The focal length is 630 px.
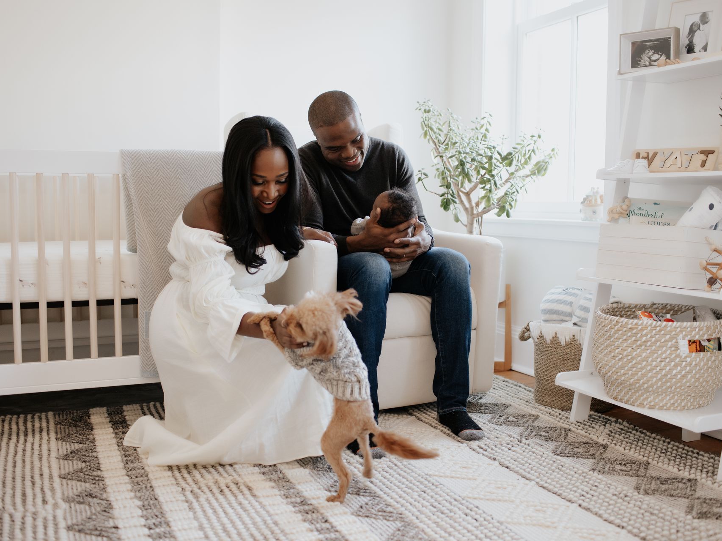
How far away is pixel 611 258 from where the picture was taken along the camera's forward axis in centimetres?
177

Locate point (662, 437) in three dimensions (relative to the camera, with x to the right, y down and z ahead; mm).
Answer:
(857, 475, 1767)

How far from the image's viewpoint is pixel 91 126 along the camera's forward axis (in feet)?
8.94

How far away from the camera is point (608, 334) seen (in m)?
1.69

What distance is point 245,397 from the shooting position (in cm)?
152

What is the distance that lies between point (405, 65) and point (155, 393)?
209cm

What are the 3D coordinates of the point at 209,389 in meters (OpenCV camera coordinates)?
(-0.37, 0.29, 1.54)

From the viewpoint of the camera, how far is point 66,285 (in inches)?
71.0

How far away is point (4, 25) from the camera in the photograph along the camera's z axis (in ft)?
8.38

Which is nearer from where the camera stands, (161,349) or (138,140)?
(161,349)

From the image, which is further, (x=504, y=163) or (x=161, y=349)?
(x=504, y=163)

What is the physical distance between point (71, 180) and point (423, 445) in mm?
1926

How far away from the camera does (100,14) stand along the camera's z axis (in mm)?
2683

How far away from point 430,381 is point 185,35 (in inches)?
75.2

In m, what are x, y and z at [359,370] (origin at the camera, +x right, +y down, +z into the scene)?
(0.00, 0.21, 1.30)

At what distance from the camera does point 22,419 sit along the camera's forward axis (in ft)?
6.31

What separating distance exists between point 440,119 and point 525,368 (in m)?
1.20

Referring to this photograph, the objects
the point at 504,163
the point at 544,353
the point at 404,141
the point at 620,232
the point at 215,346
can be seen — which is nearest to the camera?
the point at 215,346

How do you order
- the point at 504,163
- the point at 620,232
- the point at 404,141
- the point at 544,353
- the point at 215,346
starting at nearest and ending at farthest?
the point at 215,346 < the point at 620,232 < the point at 544,353 < the point at 504,163 < the point at 404,141

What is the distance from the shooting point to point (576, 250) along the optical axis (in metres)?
2.45

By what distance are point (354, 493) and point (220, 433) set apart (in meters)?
0.37

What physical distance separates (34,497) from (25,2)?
6.88 ft

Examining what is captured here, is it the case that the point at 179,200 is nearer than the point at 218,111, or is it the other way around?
the point at 179,200
